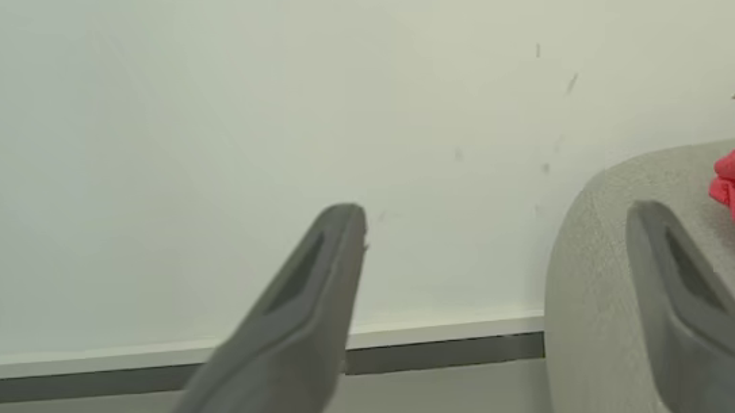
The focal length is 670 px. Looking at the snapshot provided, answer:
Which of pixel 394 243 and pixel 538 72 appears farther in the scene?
pixel 394 243

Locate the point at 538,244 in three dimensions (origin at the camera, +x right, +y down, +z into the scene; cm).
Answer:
(18.9, 4.2, 72.2)

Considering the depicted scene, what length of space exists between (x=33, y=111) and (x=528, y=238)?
0.519 meters

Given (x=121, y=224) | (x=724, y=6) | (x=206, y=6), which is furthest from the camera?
(x=121, y=224)

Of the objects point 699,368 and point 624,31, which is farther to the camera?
point 624,31

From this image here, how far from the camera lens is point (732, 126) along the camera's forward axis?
62.4 centimetres

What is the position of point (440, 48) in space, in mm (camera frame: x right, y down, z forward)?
(71, -154, 642)

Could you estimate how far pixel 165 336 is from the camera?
0.851 metres

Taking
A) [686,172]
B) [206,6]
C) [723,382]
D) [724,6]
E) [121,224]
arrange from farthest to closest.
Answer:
[121,224]
[206,6]
[724,6]
[686,172]
[723,382]

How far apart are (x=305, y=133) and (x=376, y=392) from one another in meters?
0.322

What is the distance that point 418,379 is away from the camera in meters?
0.810

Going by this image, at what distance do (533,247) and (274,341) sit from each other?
662mm

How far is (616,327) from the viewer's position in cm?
38.4

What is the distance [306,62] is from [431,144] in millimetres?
144

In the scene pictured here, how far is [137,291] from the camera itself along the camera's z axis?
0.826 metres

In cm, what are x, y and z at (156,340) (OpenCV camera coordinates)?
(-24.1, 15.8, 85.5)

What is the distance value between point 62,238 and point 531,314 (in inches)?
20.63

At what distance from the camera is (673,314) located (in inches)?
3.21

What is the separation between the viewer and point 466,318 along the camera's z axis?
2.557 feet

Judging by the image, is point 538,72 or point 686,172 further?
point 538,72

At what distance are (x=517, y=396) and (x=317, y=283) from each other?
2.303 ft

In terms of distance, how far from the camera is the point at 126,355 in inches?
33.93

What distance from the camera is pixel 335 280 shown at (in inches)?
4.12
